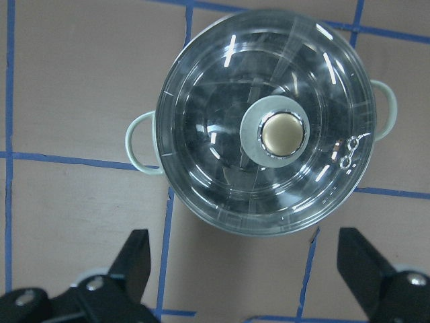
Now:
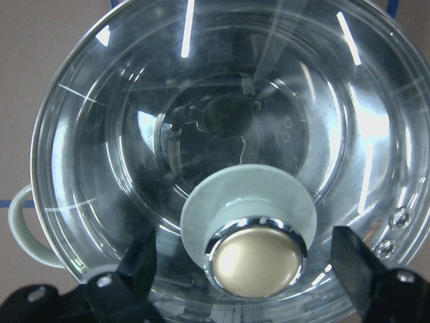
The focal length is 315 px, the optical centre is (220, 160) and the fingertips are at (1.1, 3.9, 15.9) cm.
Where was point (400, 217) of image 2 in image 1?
[352, 141]
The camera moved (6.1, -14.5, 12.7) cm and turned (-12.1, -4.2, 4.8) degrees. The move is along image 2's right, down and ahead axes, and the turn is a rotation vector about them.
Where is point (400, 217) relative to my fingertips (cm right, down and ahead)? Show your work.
In image 1: (352, 141)
Lens distortion: small
Without the rotation = (352, 141) rotated by (12.1, 4.2, -4.8) degrees = (381, 57)
Parallax in y = 57 - 217 = -160 px
Pixels from centre = 57 - 160 = -103 px
Depth = (focal length × move down - pixels from centre × move ahead) / parallax = (315 × (-14.5) - (-103) × 12.7) / (-160) = (-4567.5 - (-1308.1)) / (-160) = -3259.4 / (-160) = 20.4 cm
Right of the camera = (x - centre x) × depth / focal length = (400 - 220) × 20.4 / 315 = 11.7 cm
Down from the camera = (y - centre y) × depth / focal length = (217 - 160) × 20.4 / 315 = 3.7 cm
Offset = (right, down, depth) - fingertips = (11.7, 3.7, 20.4) - (1.1, 3.9, 15.9) = (10.6, -0.2, 4.5) cm
Between the fingers? no
